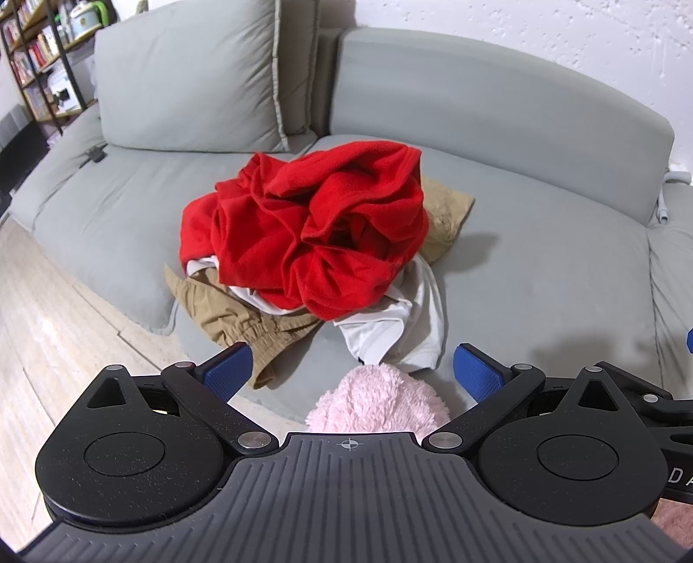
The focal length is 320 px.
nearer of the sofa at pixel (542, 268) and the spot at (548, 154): the sofa at pixel (542, 268)
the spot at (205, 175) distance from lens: 28 in
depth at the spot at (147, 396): 3 in
